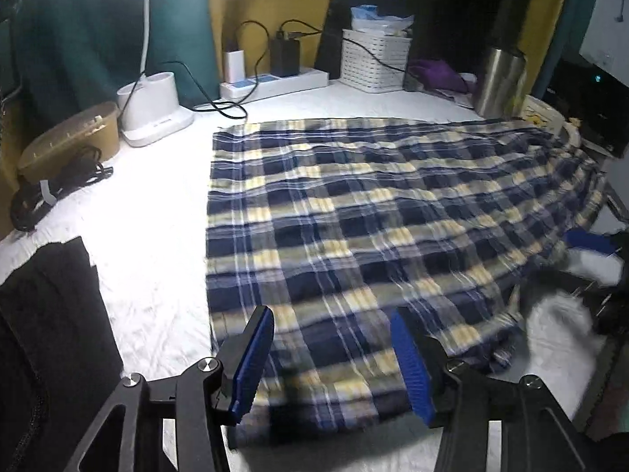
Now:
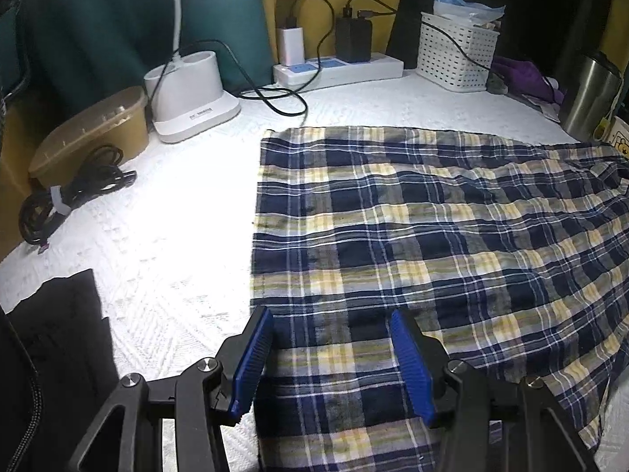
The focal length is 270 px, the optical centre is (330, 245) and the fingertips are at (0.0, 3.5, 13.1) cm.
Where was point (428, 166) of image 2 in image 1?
[338, 143]
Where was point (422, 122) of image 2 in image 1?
[340, 117]
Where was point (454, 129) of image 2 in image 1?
[362, 116]
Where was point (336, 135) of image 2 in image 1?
[268, 127]
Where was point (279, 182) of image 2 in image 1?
[226, 161]
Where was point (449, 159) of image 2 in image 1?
[357, 137]
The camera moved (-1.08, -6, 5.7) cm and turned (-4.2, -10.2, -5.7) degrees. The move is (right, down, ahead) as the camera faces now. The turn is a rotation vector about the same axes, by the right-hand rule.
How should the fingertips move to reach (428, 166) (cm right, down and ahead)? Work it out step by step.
Match in image 1: (338, 143)
Lens distortion: small
Corrected for the turn = (338, 143) rotated by (4.2, 10.2, 5.7) degrees = (400, 121)
Shift in y = 121 - 166 = -45 px
Pixels from centre = 121 - 245 = -124 px
Depth = (focal length × move down - pixels from centre × move ahead) / shift = (270 × (-6) - (-124) × 5.7) / (-45) = (-1620 - (-706.8)) / (-45) = -913.2 / (-45) = 20.3 cm
Right of the camera ≈ 8.0 cm
Down from the camera ≈ -6.4 cm
From the fingertips = (right, down, depth) - fingertips = (8.0, -6.4, 20.3) - (0.0, 3.5, 13.1) = (8.0, -9.9, 7.2) cm
Between the fingers? no
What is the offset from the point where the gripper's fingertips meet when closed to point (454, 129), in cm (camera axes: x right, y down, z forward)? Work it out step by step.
Match in image 1: (362, 116)
Lens distortion: too large to triangulate
Estimated depth ≈ 26.5 cm
Right of the camera ≈ 14.2 cm
Down from the camera ≈ -13.2 cm
From the fingertips = (right, down, depth) - fingertips = (14.2, -13.2, 26.5) - (0.0, 3.5, 13.1) = (14.2, -16.7, 13.4) cm
Between the fingers? no
